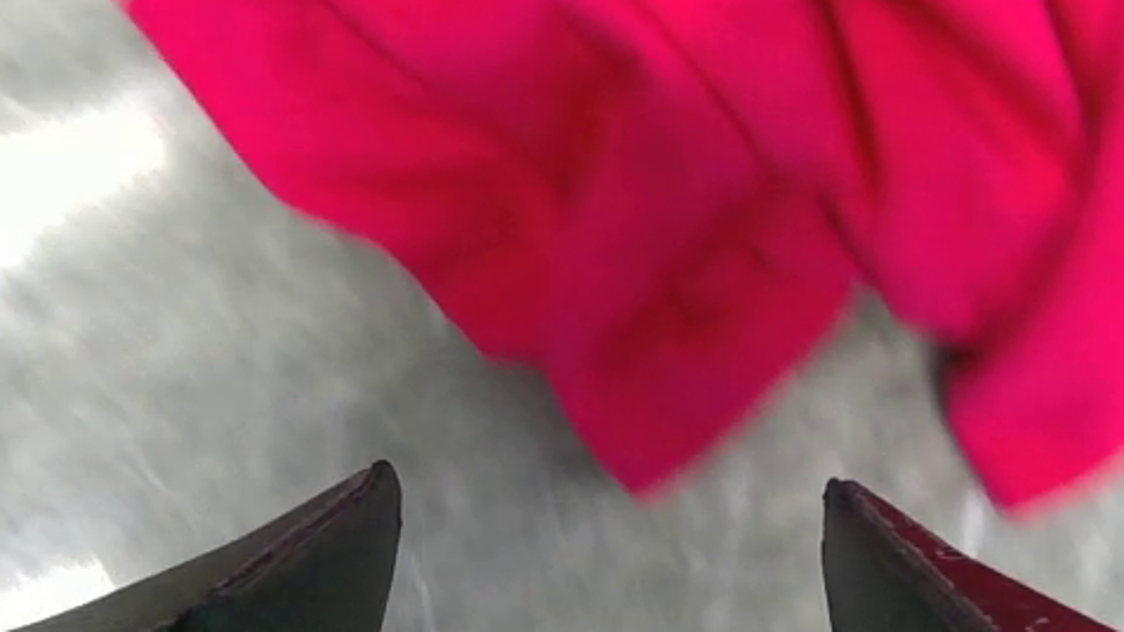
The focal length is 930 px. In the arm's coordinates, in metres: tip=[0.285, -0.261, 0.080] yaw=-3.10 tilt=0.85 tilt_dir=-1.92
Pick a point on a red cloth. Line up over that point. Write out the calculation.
Red cloth: at (656, 83)
Going straight down, the gripper lands at: (503, 430)
Error right in the picture ≈ 0.007 m
Error up in the picture ≈ 0.065 m
Picture right, in the arm's axes = (cos(yaw), sin(yaw)) = (cos(-3.10), sin(-3.10)) = (-0.999, -0.042)
Picture up, in the arm's axes = (-sin(yaw), cos(yaw)) = (0.042, -0.999)
Move = error right · picture right + error up · picture up = 0.007 · (-0.999, -0.042) + 0.065 · (0.042, -0.999) = (-0.004, -0.065) m
Goal = tip + move = (0.285, -0.261) + (-0.004, -0.065) = (0.281, -0.326) m
Length of the move = √((-0.004)² + (-0.065)²) = 0.065 m
Lined up to begin with (within 0.02 m)? 0.065 ≥ 0.02, so no
